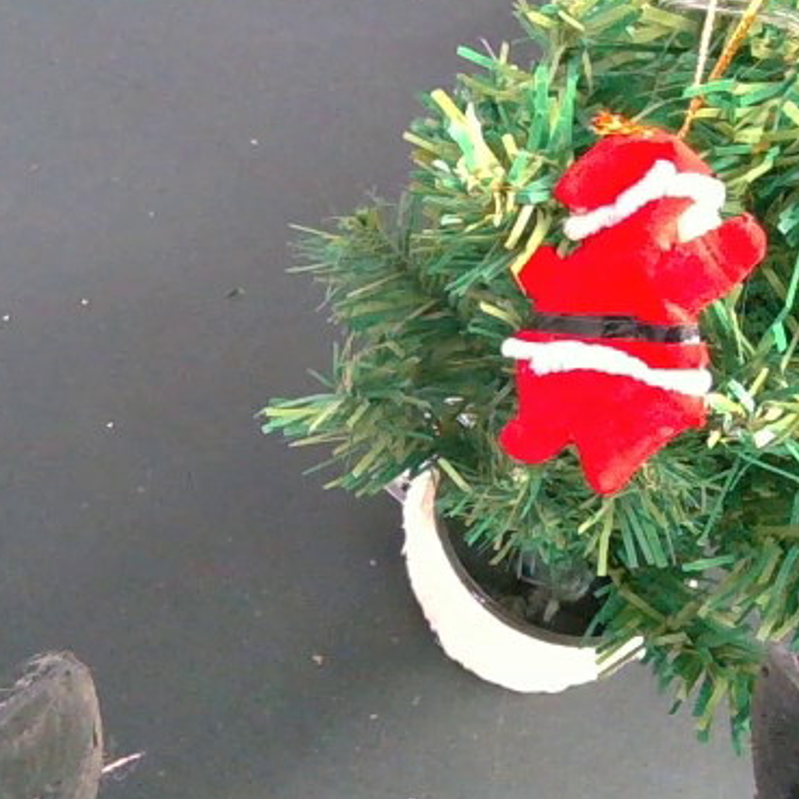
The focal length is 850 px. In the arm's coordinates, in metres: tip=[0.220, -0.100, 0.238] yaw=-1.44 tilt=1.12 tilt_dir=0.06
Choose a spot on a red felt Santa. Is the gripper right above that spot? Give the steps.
Red felt Santa: pixel (611, 358)
Going straight down, the gripper lands: below the picture
Offset right in the picture ~ 0.028 m
Offset up in the picture ~ 0.056 m
Picture right, in the arm's axes = (cos(yaw), sin(yaw)) = (cos(-1.44), sin(-1.44)) = (0.130, -0.991)
Picture up, in the arm's axes = (-sin(yaw), cos(yaw)) = (0.991, 0.130)
Move = offset right * picture right + offset up * picture up = 0.028 * (0.130, -0.991) + 0.056 * (0.991, 0.130) = (0.059, -0.020) m
Goal = tip + move = (0.220, -0.100) + (0.059, -0.020) = (0.279, -0.120) m
Length of the move = sqrt(0.059**2 + (-0.020)**2) = 0.062 m
Lined up (within 0.02 m)? 0.062 >= 0.02, so no
